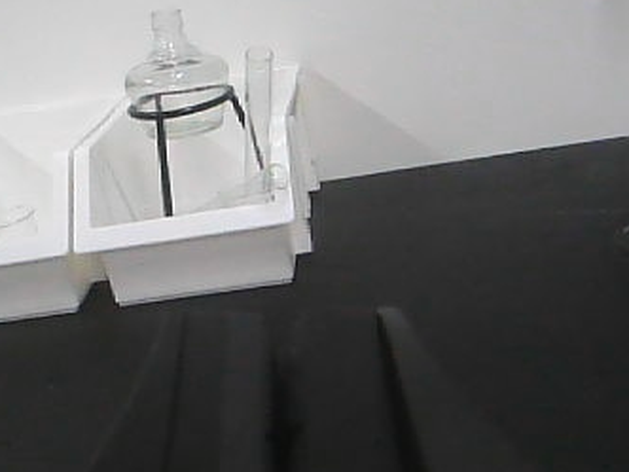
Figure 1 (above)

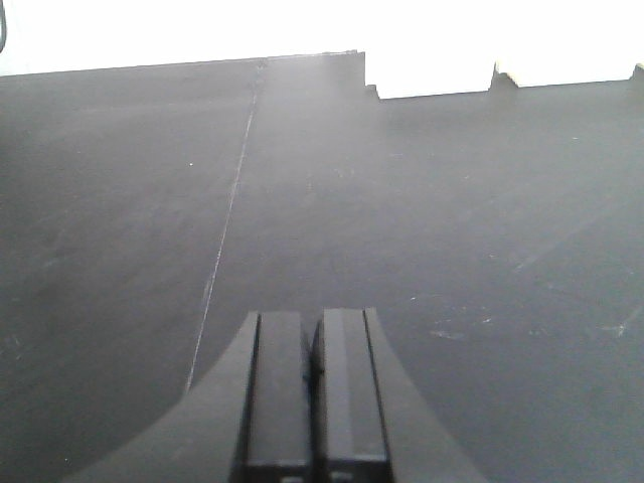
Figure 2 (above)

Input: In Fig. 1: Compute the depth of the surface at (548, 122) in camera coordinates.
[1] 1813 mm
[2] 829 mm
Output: 2
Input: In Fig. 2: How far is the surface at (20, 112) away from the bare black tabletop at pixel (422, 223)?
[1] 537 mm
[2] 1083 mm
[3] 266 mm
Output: 1
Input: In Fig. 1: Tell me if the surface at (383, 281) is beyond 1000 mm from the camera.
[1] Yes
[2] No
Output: 2
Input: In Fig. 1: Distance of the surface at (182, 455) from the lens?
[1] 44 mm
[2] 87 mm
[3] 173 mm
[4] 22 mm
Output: 2
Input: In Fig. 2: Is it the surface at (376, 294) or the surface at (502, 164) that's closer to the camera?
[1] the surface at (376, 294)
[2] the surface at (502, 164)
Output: 1
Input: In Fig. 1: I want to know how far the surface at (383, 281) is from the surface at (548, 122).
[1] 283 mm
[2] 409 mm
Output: 1
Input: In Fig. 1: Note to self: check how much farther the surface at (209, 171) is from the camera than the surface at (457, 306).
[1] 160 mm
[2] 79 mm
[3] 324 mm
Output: 1
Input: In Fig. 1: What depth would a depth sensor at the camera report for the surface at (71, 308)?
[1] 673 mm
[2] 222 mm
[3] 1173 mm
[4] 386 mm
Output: 1
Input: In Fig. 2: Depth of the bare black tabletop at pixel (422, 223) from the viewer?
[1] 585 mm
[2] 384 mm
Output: 2
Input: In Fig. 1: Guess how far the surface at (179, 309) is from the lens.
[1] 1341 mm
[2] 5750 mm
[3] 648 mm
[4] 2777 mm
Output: 3
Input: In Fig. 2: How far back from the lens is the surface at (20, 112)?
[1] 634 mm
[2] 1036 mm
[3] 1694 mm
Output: 1
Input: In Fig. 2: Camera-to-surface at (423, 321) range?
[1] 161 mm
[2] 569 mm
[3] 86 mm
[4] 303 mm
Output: 4
